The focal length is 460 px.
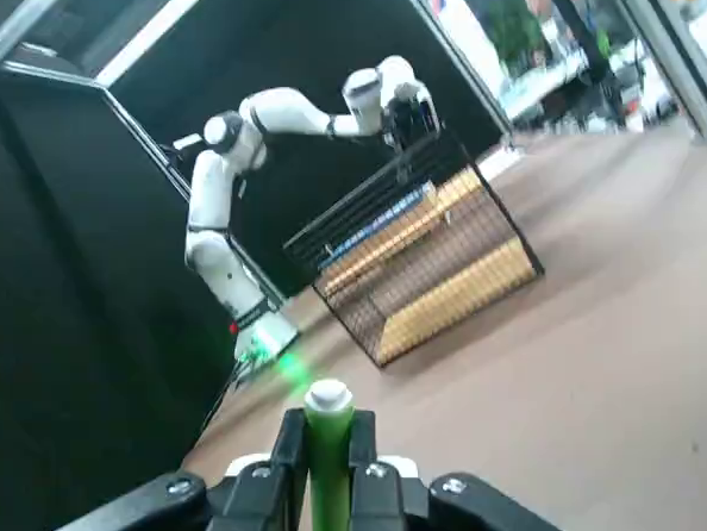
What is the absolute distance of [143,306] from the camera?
4.060 feet

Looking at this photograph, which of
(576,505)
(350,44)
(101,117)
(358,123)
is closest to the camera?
(576,505)

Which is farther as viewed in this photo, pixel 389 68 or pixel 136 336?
pixel 136 336

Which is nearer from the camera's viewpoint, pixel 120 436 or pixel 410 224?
pixel 410 224

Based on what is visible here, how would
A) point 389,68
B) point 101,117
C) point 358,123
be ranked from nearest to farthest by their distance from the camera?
1. point 389,68
2. point 358,123
3. point 101,117

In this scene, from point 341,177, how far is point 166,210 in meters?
0.701

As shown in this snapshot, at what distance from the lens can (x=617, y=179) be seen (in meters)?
0.762

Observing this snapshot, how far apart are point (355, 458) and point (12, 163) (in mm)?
1385

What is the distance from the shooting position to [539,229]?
2.643ft

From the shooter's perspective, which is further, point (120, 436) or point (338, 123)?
point (338, 123)

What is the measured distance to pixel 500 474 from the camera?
38.9 centimetres

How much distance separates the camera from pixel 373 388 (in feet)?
2.310

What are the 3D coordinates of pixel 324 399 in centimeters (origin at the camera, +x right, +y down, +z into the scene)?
(-0.9, 4.0, 13.6)

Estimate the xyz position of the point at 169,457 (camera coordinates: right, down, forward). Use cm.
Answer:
(-40.8, 42.7, 101.6)

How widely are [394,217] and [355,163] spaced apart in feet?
4.062

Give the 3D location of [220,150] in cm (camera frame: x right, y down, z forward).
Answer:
(-36.2, -31.3, 126.1)

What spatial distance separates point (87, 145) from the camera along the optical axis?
1.470 metres

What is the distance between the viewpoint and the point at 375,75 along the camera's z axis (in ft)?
3.404

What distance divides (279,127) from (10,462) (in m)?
0.941

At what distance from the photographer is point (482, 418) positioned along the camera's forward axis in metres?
0.469

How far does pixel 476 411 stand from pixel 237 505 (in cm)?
43.5

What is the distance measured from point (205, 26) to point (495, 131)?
120.2 cm

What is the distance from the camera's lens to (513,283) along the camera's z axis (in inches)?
26.49
